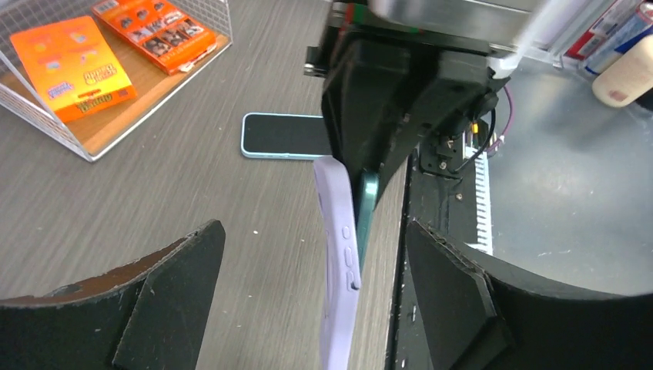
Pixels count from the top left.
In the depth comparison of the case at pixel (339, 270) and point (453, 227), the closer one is the case at pixel (339, 270).
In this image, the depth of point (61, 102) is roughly 16.4 inches.
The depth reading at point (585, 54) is 27.5 inches.
